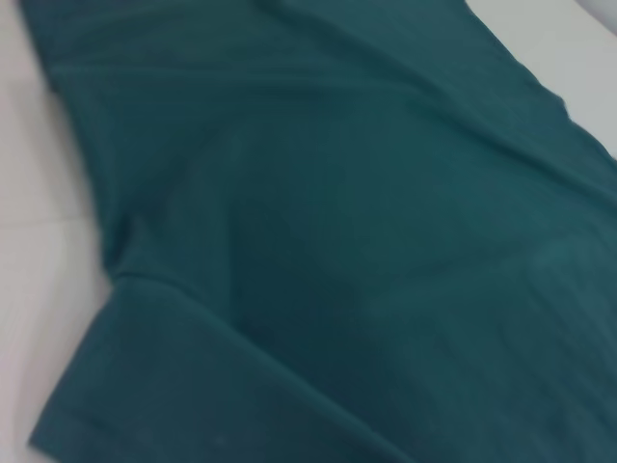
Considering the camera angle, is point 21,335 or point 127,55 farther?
point 127,55

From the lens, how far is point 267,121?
1.453 feet

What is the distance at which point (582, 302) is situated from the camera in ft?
1.371

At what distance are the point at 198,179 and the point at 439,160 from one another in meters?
0.211

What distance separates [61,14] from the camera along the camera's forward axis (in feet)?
1.469

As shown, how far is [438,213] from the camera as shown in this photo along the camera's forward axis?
0.435 metres

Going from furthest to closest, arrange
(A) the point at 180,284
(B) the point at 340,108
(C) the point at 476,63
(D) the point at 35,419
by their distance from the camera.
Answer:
(C) the point at 476,63 → (B) the point at 340,108 → (A) the point at 180,284 → (D) the point at 35,419

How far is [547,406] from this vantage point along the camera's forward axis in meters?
0.345

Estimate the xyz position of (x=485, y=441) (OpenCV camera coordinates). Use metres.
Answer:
(0.098, 0.110, 0.315)

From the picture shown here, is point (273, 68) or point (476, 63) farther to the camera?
point (476, 63)

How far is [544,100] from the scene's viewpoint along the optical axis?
23.84 inches

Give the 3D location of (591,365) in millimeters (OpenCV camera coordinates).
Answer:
(185, 84, 378)

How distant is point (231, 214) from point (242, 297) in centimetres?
6.2

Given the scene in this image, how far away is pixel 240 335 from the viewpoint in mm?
307

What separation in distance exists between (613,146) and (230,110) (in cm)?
40.4

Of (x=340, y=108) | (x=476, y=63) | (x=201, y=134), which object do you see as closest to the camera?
(x=201, y=134)

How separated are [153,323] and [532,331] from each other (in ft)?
0.790

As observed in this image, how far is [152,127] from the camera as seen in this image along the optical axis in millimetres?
387

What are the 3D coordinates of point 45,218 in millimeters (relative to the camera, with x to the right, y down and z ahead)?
(-140, -9, 324)

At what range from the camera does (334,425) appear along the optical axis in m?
0.291

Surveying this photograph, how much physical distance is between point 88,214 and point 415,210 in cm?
22.4

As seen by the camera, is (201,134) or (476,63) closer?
(201,134)

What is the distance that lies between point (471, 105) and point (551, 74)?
0.581 ft
